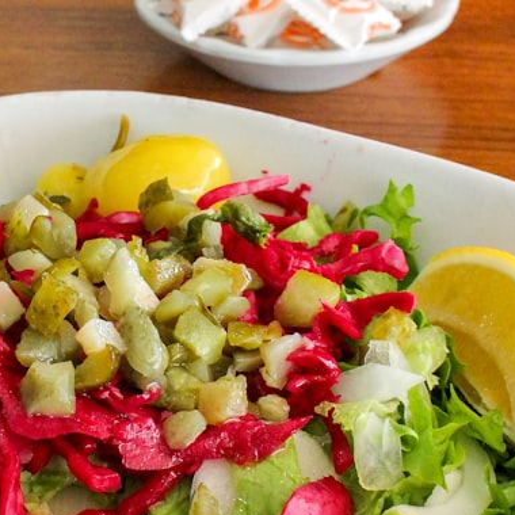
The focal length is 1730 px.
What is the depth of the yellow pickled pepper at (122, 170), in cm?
46.5
